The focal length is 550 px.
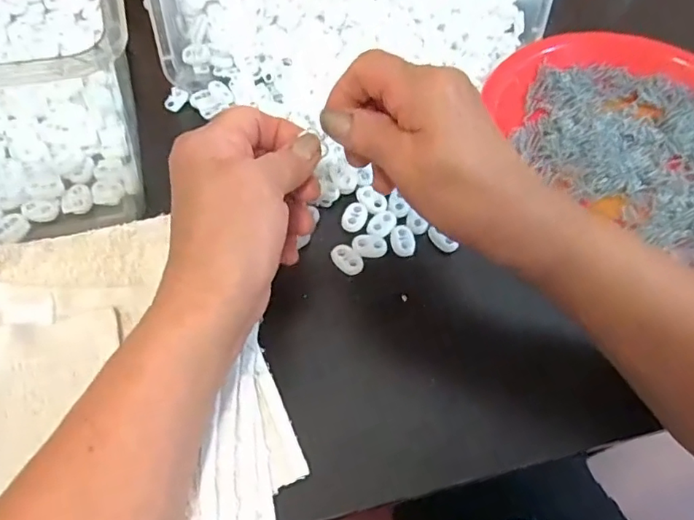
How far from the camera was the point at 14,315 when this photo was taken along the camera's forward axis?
303 millimetres

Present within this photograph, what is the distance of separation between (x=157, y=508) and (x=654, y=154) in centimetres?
39.9

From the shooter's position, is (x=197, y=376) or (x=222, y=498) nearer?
(x=197, y=376)

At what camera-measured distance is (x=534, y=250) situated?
0.25 m

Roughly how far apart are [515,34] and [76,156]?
0.35 metres

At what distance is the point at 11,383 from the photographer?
28.3cm

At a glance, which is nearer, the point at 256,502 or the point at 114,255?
the point at 256,502

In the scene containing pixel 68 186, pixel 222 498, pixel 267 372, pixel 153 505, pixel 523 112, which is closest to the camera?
pixel 153 505

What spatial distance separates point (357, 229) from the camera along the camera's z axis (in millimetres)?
364

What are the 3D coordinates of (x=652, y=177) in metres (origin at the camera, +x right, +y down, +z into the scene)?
(0.219, -0.059, 0.395)

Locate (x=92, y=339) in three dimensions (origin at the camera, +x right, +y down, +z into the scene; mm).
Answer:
(-138, 43, 298)

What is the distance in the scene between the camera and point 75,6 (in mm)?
447

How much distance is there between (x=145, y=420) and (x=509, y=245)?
0.17 meters

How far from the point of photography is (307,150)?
0.30 m

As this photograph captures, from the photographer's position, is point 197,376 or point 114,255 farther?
point 114,255

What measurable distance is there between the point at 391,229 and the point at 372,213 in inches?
0.73

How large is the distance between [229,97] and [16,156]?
150mm

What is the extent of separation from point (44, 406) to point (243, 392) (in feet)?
0.33

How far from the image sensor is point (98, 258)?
1.063 feet

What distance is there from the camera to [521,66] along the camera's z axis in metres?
0.44

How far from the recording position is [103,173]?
369mm

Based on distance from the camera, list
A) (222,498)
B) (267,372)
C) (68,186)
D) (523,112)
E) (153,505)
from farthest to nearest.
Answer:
(523,112), (68,186), (267,372), (222,498), (153,505)

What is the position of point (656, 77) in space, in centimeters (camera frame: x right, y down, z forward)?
(24.9, -14.7, 44.4)
